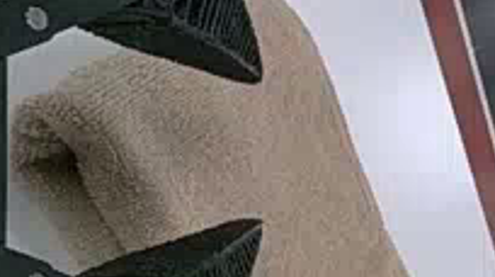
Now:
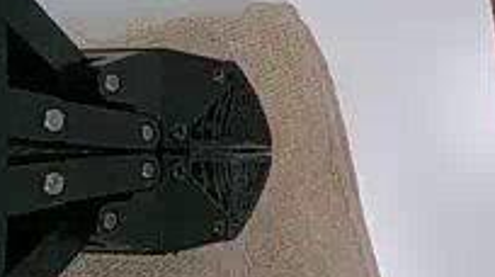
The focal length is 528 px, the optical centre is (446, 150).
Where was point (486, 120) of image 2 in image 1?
[443, 126]
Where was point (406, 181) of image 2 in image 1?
[392, 176]
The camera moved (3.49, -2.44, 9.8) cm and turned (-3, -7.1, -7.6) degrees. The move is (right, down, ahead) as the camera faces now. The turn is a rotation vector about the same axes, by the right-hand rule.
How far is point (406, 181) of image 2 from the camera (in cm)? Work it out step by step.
Match in image 1: (392, 176)
Lens distortion: small
Corrected for the turn = (392, 176) rotated by (3, 7.1, 7.6) degrees = (456, 145)
Disparity in x = 456 - 406 = 50 px
Pixels from centre = 456 - 446 = 10 px
Depth = (focal length * move right - pixels from centre * move ahead) / disparity = (528 * 3.49 - 10 * 9.8) / 50 = (1842.72 - 98) / 50 = 1744.72 / 50 = 34.9 cm
